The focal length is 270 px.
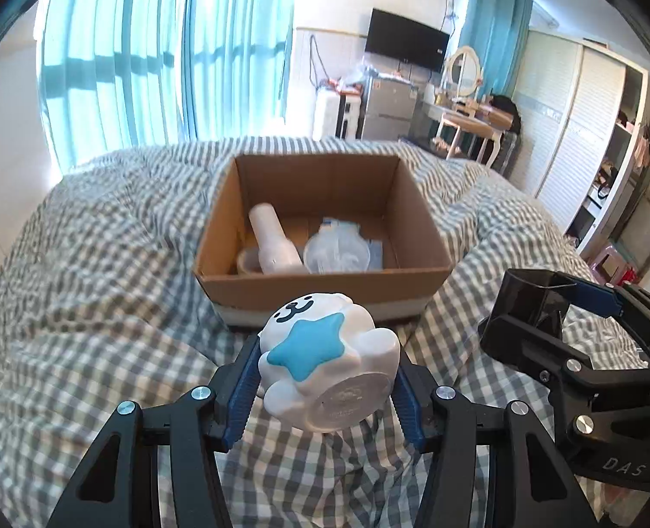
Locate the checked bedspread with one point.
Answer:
(94, 289)

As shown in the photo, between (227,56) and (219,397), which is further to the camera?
(227,56)

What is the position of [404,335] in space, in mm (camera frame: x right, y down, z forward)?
(88, 78, 275)

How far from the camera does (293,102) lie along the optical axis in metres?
1.93

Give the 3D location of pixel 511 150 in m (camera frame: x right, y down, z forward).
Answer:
(1.812, -1.123, 1.943)

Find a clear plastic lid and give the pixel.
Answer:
(337, 253)

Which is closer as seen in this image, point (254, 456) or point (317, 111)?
point (254, 456)

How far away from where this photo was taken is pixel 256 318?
23.7cm

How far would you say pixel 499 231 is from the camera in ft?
1.21

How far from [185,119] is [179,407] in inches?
95.84

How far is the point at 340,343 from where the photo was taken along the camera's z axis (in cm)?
8.0

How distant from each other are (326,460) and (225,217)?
9.96 inches

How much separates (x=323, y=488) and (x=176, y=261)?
0.30m

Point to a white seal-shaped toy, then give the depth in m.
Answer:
(328,361), 0.076 m

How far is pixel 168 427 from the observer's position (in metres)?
0.06

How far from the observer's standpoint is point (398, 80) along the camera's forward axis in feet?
5.15

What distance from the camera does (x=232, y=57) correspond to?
157.9 cm

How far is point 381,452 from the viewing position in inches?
7.37

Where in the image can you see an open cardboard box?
(323,287)

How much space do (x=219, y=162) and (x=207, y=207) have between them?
0.489 ft

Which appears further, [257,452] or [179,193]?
[179,193]

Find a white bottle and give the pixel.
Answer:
[274,242]
